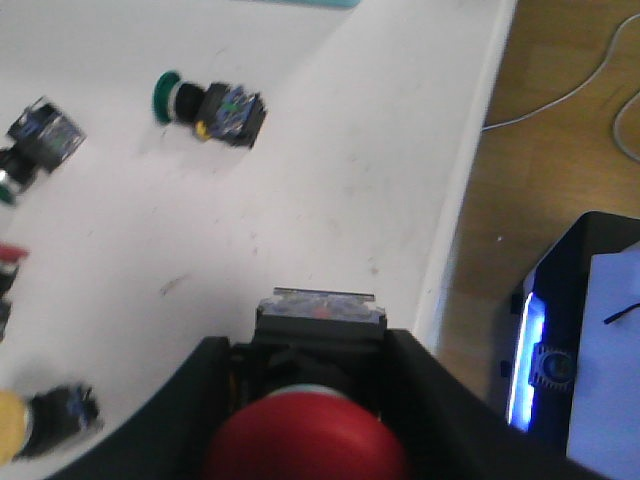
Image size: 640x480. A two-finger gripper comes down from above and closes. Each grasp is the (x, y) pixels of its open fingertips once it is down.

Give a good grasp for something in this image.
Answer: [[172, 151], [259, 77]]

